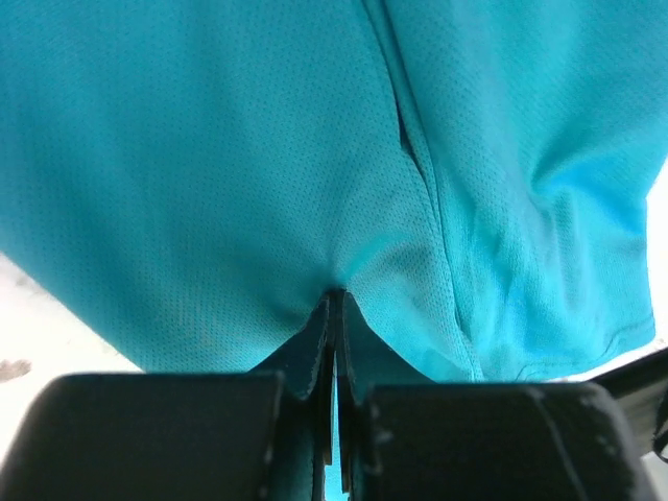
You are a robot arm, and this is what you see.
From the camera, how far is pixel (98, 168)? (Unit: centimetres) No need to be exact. Roughly 11 cm.
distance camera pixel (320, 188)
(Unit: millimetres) Estimated at 125 mm.
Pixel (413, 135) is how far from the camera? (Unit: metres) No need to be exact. Maybe 0.13 m.
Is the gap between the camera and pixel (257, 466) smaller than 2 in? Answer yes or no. Yes.
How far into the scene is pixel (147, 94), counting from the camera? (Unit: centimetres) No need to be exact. 10 cm, roughly.
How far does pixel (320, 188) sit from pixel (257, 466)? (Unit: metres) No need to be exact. Around 0.10 m, point to point.
